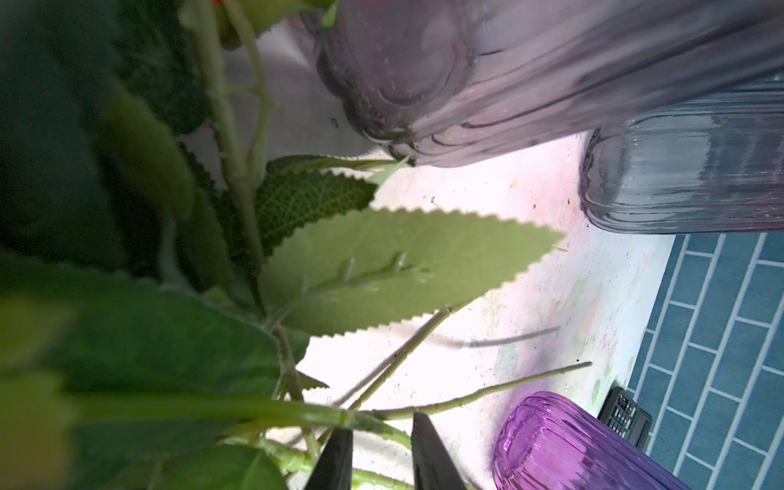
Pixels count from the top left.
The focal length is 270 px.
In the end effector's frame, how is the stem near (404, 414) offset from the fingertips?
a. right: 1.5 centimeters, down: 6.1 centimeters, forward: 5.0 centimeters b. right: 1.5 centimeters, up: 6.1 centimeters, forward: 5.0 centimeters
a.
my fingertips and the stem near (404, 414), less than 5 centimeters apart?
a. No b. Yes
a.
